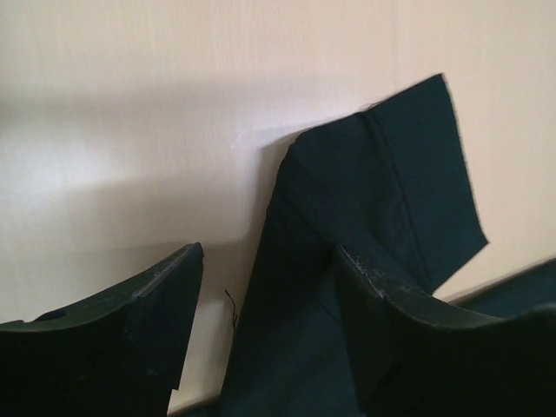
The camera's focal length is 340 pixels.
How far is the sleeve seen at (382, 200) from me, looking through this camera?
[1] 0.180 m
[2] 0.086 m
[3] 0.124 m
[1]
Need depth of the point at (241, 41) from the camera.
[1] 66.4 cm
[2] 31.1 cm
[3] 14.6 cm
[3]
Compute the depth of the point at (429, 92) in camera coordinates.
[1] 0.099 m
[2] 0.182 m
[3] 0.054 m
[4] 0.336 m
[2]
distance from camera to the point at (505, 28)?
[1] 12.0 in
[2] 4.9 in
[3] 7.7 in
[3]
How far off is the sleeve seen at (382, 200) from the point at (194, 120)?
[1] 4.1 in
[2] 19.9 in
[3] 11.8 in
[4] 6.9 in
[1]
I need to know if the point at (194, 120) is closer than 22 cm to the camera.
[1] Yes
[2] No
[1]
